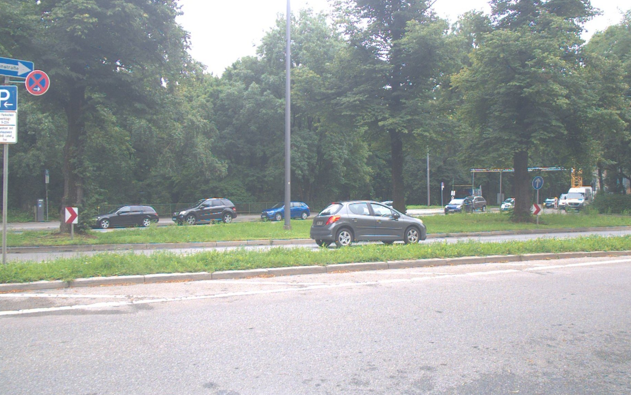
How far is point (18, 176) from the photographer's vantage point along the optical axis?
44.8 m

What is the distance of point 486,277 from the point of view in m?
10.3

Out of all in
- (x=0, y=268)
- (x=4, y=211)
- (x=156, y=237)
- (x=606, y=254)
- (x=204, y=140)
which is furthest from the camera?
(x=204, y=140)

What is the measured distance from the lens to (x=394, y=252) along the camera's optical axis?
39.5 feet

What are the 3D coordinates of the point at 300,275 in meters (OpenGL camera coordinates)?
(-0.28, -1.42, -10.56)

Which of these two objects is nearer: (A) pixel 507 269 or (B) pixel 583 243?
(A) pixel 507 269

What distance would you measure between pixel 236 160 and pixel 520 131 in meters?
35.4

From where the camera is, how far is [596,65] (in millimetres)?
28234

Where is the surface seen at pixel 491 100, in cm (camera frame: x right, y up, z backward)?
(977, 510, -3046)

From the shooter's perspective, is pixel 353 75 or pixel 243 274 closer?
pixel 243 274

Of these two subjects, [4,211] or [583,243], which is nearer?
[583,243]

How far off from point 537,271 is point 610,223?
1915 cm

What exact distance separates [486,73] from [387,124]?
5568 millimetres

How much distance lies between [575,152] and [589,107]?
3.47m

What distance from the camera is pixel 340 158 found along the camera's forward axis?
51.3 m

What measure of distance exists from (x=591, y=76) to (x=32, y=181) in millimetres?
39049

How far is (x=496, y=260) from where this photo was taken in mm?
12616

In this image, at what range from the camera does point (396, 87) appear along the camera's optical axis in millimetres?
28931

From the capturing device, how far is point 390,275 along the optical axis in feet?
34.3

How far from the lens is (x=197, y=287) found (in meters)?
9.11

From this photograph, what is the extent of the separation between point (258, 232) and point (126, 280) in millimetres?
11526

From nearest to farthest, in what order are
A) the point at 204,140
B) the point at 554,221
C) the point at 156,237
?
the point at 156,237
the point at 554,221
the point at 204,140

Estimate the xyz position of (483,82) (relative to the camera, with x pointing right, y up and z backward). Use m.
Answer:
(9.45, 6.15, -30.86)
